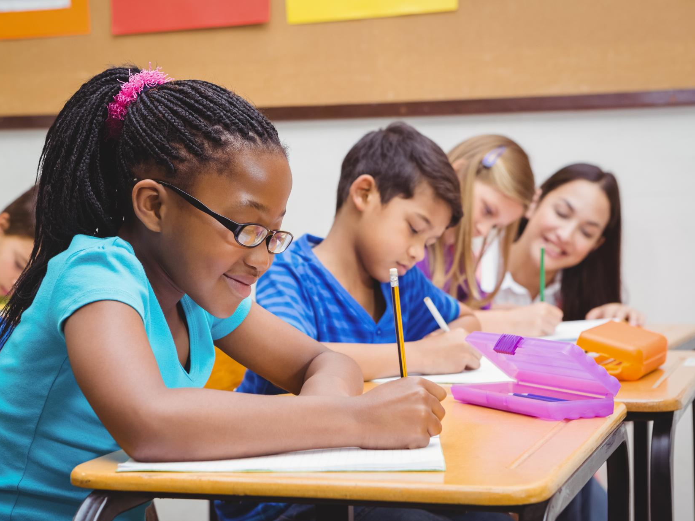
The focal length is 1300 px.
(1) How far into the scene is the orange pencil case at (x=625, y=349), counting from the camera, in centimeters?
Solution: 145.7 cm
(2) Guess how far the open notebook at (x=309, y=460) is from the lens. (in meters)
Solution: 1.019 m
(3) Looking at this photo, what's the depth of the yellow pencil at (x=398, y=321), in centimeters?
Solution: 121.0 cm
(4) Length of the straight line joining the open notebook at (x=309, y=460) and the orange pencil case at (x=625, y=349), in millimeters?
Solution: 570 mm
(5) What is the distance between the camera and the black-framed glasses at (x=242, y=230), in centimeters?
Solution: 116.8 cm
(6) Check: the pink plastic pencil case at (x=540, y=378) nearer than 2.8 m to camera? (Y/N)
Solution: Y
